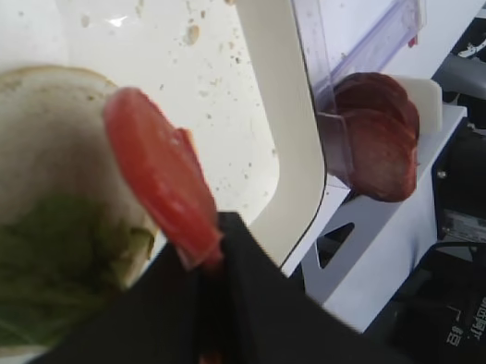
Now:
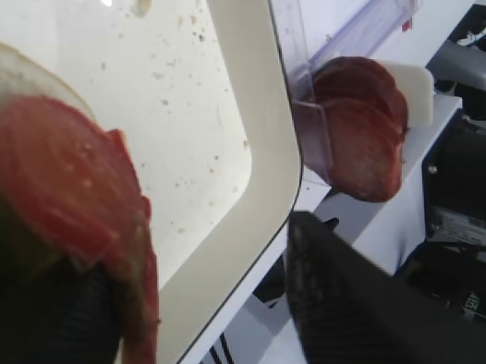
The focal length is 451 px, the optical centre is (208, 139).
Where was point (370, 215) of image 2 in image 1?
[384, 219]
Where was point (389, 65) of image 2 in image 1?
[400, 79]
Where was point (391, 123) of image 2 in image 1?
[405, 130]
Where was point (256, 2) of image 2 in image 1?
[286, 28]
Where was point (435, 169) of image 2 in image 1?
[444, 174]
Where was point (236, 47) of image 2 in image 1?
[267, 67]
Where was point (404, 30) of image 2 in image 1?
[410, 46]
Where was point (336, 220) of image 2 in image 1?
[352, 225]
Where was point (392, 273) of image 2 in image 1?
[406, 276]
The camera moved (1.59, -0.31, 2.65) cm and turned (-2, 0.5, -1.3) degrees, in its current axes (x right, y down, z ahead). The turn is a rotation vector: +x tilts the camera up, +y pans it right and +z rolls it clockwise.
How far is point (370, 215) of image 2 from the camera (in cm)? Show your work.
Same point in image 1: (384, 219)
Lens distortion: small
Corrected for the turn = (384, 219) rotated by (2, -0.5, 1.3) degrees = (377, 207)
Disparity in y = 207 - 215 = -8 px, too small to triangulate
Estimated depth: about 37.3 cm
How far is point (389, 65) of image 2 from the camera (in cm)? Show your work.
Same point in image 1: (400, 79)
Lens distortion: small
Corrected for the turn = (400, 79) rotated by (2, -0.5, 1.3) degrees = (398, 67)
Disparity in x = 398 - 389 = 9 px, too small to triangulate
Estimated depth: about 22.8 cm
